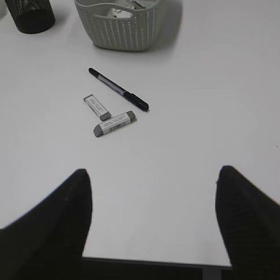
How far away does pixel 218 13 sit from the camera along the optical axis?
0.582 m

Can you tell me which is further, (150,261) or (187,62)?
(187,62)

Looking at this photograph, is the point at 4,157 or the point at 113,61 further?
the point at 113,61

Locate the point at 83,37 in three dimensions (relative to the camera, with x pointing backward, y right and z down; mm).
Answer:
(-564, -110, -202)

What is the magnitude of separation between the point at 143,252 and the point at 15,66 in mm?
395

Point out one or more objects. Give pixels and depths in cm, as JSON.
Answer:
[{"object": "basket", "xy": [126, 29], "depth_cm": 48.0}, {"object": "pen", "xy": [119, 89], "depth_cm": 46.3}]

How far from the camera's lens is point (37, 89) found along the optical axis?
488 millimetres

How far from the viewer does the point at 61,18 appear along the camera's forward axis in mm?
604

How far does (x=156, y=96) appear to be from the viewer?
1.513 feet

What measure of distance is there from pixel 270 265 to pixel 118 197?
0.303 meters

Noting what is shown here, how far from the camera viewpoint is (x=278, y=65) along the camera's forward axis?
483 millimetres

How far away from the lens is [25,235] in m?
0.076

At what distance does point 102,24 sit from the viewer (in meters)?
0.481

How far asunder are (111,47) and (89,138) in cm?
19.8

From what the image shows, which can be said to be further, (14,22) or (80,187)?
(14,22)

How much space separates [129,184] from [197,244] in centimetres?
10.9

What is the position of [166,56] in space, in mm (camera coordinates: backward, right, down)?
(-516, 47, -153)

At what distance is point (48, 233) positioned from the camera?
7.9cm
